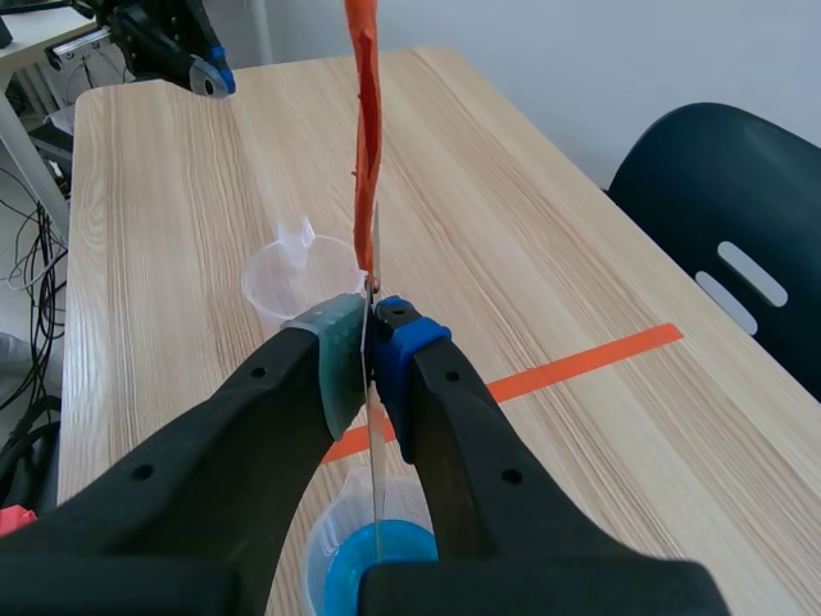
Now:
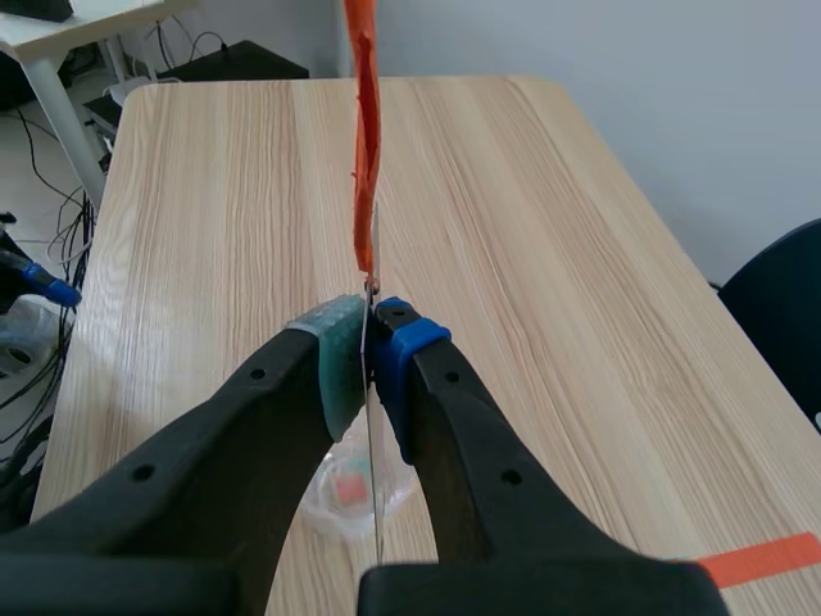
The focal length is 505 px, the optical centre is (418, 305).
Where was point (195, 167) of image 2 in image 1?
[150, 146]
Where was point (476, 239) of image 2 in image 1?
[395, 168]
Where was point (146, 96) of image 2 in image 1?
[94, 96]
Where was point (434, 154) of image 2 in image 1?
[352, 113]
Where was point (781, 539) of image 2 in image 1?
[648, 329]
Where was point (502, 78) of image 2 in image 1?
[404, 50]
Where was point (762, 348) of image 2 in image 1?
[646, 230]
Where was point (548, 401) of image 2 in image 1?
[464, 267]
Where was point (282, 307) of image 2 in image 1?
[242, 234]
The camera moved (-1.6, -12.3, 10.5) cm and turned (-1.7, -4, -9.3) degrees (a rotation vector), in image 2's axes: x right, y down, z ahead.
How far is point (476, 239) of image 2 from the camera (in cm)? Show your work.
Match in image 1: (395, 168)
Lens distortion: small
Without the rotation = (395, 168) rotated by (1.7, 4, 9.3) degrees = (454, 153)
Shift in y = 153 - 239 = -86 px
Pixels from centre = 153 - 305 = -152 px
Depth = (focal length * move down - pixels from centre * move ahead) / shift = (505 * (-12.3) - (-152) * 10.5) / (-86) = (-6211.5 - (-1596)) / (-86) = -4615.5 / (-86) = 53.7 cm
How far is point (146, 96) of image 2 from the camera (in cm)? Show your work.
Match in image 1: (94, 96)
Lens distortion: small
Without the rotation = (94, 96) rotated by (1.7, 4, 9.3) degrees = (175, 41)
Shift in y = 41 - 96 = -55 px
Pixels from centre = 41 - 305 = -264 px
Depth = (focal length * move down - pixels from centre * move ahead) / shift = (505 * (-12.3) - (-264) * 10.5) / (-55) = (-6211.5 - (-2772)) / (-55) = -3439.5 / (-55) = 62.5 cm
